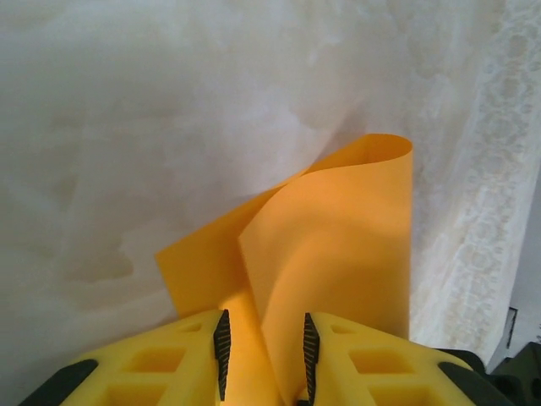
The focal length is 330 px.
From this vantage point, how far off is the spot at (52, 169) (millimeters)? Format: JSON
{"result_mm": 60}
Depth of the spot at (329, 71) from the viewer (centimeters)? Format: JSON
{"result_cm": 10.6}
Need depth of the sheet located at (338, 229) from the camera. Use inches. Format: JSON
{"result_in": 4.9}
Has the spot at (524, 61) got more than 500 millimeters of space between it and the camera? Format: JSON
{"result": false}
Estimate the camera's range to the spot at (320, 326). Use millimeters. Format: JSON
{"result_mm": 80}
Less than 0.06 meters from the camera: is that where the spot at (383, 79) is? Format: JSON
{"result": false}
